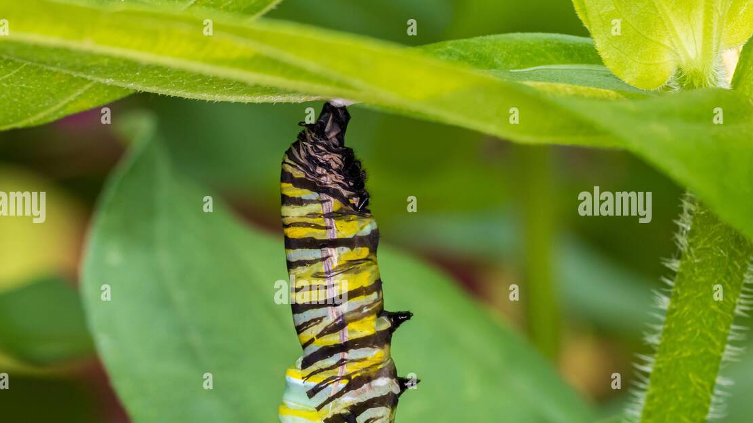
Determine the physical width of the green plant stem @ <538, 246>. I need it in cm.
0.4cm

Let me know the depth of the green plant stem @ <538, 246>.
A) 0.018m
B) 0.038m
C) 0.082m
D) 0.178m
D)

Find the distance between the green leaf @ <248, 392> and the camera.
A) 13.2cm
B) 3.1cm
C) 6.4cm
A)

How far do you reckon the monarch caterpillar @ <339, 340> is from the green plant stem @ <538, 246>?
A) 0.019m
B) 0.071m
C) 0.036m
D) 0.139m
B)

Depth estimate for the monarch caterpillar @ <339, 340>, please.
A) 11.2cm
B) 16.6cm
A)

